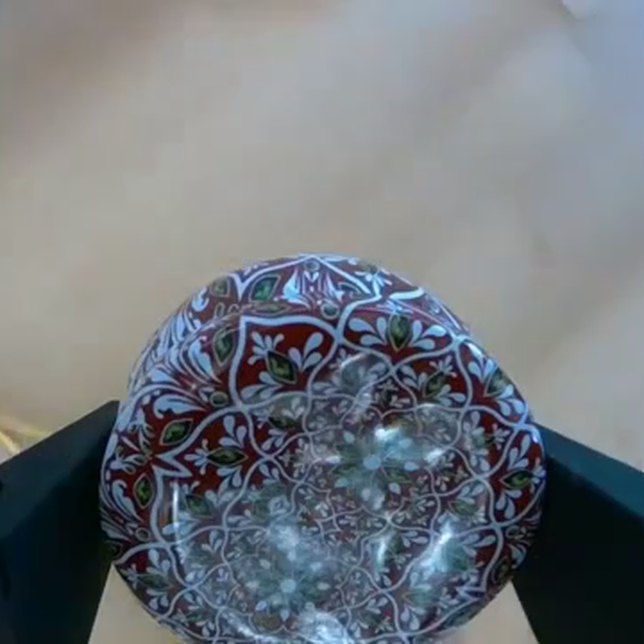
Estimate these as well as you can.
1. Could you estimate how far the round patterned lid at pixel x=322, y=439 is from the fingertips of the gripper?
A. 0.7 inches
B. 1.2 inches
B.
